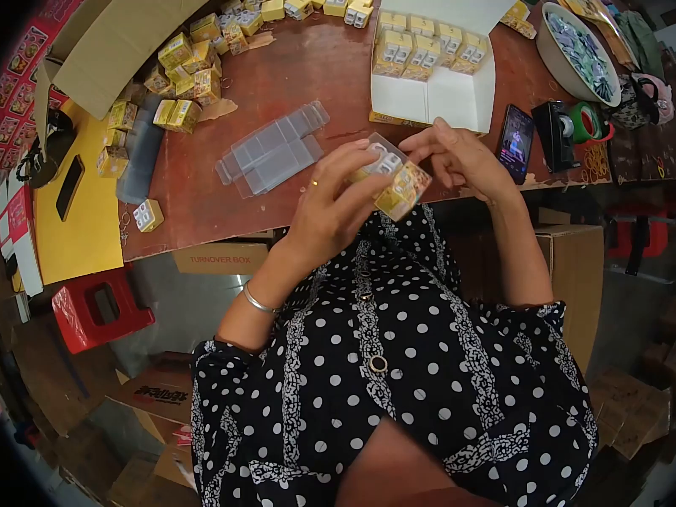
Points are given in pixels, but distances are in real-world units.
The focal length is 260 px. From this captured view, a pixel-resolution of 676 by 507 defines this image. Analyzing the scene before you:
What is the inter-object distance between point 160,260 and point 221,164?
35.49 inches

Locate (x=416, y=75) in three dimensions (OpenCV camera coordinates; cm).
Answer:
(12.8, -30.6, 35.9)

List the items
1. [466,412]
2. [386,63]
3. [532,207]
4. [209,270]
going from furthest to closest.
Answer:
[532,207]
[209,270]
[386,63]
[466,412]

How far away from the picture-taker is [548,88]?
1.212 ft

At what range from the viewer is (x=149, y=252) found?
0.409 m

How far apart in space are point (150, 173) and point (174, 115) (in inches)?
4.76

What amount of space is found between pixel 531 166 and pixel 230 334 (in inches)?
24.40

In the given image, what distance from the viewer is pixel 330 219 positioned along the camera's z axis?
0.248 metres

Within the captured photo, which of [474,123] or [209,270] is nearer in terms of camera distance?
[474,123]

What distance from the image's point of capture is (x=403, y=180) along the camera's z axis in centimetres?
26.2

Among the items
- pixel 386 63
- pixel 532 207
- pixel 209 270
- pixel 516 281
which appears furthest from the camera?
pixel 532 207

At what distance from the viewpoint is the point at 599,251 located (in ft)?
1.264

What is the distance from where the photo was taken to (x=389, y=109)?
1.291 feet

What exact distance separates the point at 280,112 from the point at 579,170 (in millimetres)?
662

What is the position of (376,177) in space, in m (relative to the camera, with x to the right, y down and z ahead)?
(0.037, -0.073, 0.244)

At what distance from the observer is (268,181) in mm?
394

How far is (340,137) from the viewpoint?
0.395 metres

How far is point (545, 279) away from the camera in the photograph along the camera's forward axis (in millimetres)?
281

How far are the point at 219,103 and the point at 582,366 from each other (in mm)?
1075

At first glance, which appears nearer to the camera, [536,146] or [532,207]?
[536,146]

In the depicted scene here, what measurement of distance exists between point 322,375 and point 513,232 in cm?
28.0

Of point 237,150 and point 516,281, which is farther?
point 237,150

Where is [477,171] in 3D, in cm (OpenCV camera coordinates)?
(14.9, -8.8, 24.3)
